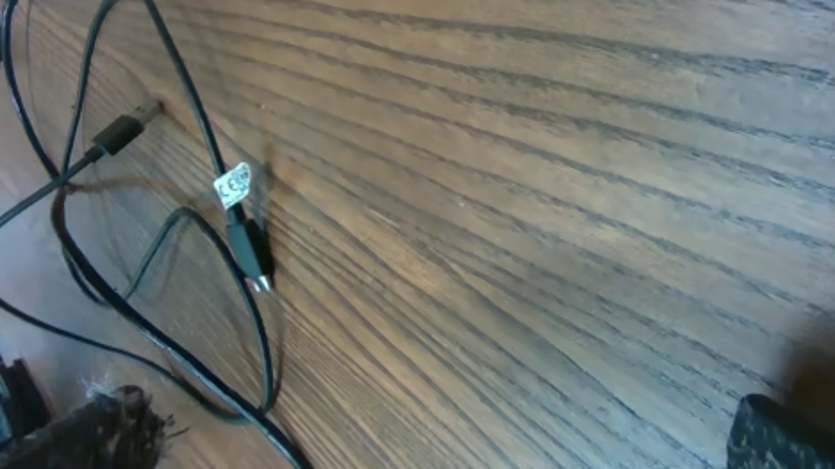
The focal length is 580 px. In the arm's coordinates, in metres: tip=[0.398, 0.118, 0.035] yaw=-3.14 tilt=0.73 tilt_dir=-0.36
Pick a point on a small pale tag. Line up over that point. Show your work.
Small pale tag: pixel (232, 184)
Going straight down, the gripper lands at: (580, 339)
Error right in the image ≈ -0.136 m
Error up in the image ≈ 0.021 m
Image right, in the arm's axes = (cos(yaw), sin(yaw)) = (cos(-3.14), sin(-3.14)) = (-1.000, -0.002)
Image up, in the arm's axes = (-sin(yaw), cos(yaw)) = (0.002, -1.000)
Move = error right × image right + error up × image up = -0.136 × (-1.000, -0.002) + 0.021 × (0.002, -1.000) = (0.136, -0.021) m
New position = tip + move = (0.398, 0.118) + (0.136, -0.021) = (0.534, 0.097) m
Distance to move = √(0.136² + (-0.021)²) = 0.138 m
Lined up already (within 0.02 m)? 0.138 ≥ 0.02, so no
